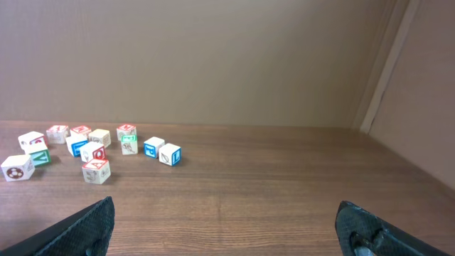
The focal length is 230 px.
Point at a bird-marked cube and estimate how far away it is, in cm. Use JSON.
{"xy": [169, 150], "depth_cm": 44.7}
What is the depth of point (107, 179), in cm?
39.7
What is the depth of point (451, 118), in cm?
47.3
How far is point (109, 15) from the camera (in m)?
0.498
